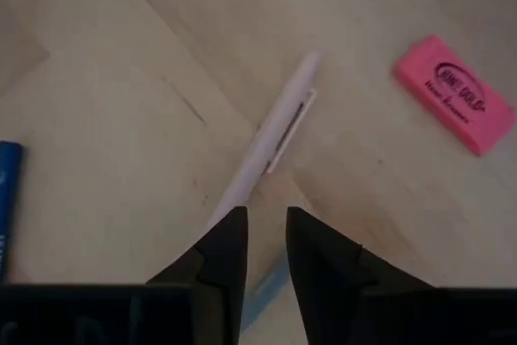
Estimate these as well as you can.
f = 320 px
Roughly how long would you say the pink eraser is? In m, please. Around 0.051 m.
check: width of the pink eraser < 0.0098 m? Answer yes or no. No.
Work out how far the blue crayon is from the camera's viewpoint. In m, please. Around 0.128 m.
